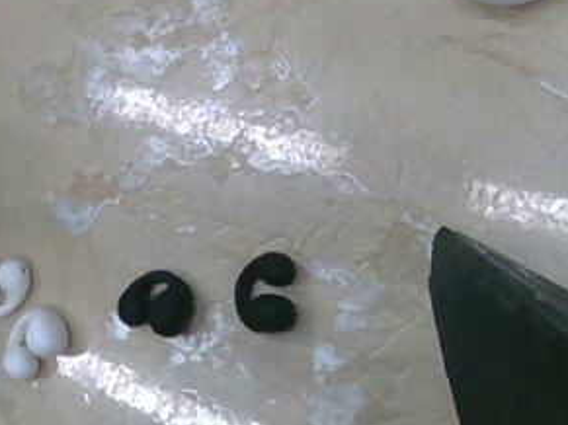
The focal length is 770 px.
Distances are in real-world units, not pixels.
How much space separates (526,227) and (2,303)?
19.0cm

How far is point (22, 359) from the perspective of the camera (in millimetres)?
279

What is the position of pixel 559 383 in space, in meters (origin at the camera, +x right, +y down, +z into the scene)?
(0.033, 0.021, 0.099)

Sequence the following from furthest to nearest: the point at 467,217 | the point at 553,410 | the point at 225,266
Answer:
1. the point at 225,266
2. the point at 467,217
3. the point at 553,410

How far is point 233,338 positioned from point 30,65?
0.468 feet

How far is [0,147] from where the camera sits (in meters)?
0.306

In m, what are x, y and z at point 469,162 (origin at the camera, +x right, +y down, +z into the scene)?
(0.058, -0.016, 0.250)

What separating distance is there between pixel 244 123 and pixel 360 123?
0.042 m

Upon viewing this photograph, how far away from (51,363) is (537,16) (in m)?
0.209

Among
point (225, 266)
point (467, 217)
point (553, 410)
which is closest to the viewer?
point (553, 410)

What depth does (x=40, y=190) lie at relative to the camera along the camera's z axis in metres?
0.298

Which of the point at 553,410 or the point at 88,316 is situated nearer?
the point at 553,410

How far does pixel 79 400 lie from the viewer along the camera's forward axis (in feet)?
0.915

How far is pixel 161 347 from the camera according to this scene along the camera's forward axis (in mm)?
272

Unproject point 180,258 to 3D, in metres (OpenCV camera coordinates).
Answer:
(-0.037, 0.016, 0.275)

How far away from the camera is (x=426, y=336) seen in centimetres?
24.6

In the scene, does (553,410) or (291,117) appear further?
(291,117)

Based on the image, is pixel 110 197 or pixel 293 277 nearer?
pixel 293 277

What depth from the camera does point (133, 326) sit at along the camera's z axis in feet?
0.886

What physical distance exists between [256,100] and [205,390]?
0.103 m

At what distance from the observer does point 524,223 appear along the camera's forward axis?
9.55 inches

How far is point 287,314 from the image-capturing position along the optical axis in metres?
0.252

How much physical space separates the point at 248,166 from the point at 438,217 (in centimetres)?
6.7
